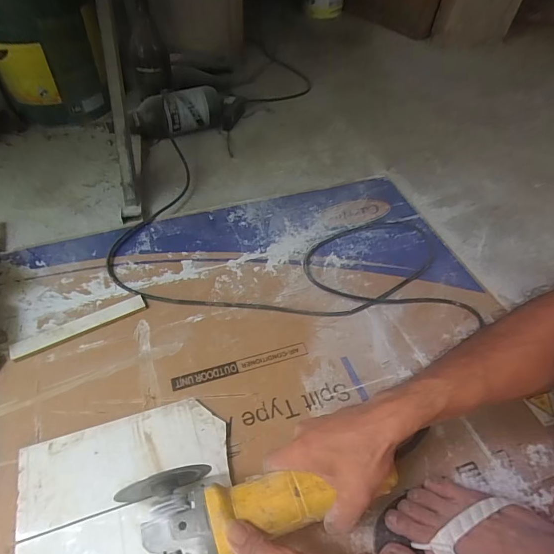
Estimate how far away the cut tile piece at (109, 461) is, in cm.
44.4
